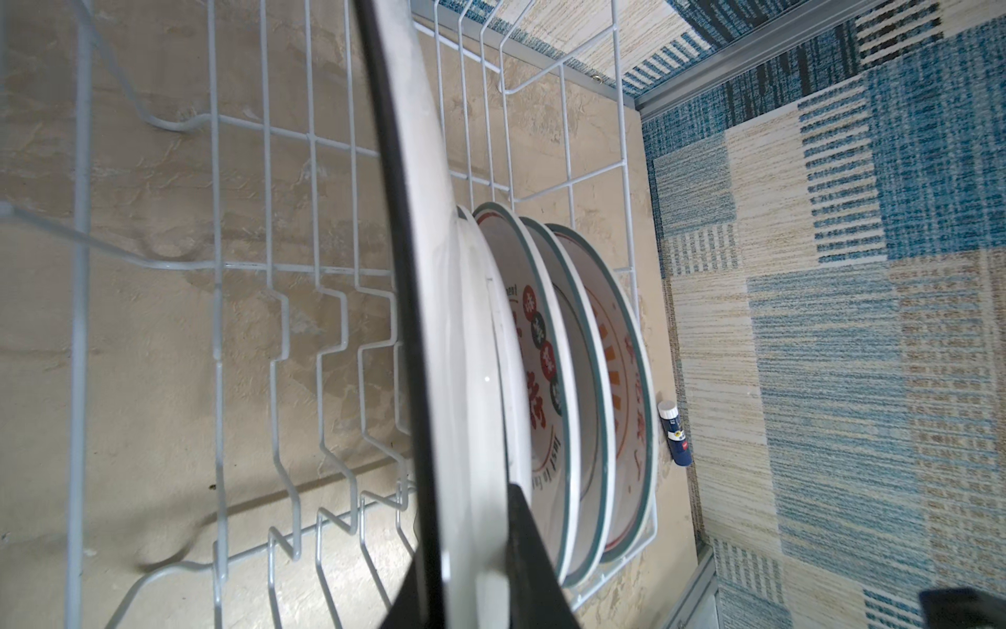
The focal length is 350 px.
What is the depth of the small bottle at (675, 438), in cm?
51.7
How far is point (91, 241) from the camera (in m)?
0.18
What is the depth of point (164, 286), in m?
0.20
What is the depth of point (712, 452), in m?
0.60
